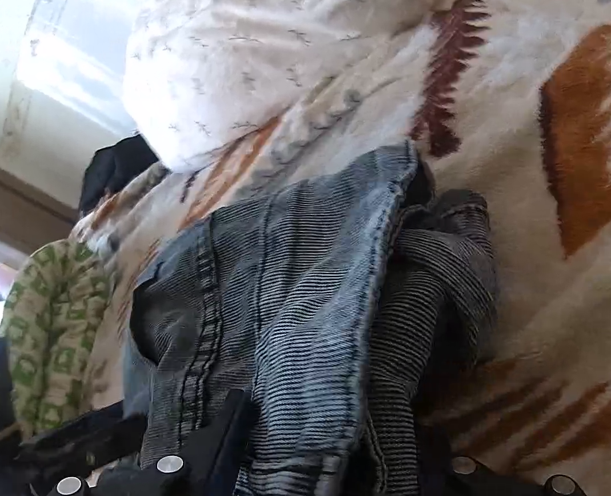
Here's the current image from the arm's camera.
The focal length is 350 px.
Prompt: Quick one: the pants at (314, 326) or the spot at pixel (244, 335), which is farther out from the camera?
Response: the spot at pixel (244, 335)

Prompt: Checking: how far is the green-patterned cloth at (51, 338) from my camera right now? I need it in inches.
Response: 17.0 in

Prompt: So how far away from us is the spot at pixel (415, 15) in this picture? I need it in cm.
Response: 26.7 cm

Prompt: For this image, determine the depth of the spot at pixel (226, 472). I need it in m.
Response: 0.072 m

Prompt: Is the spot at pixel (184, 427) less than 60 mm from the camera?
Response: no

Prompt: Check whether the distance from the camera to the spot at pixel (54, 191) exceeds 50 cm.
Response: yes

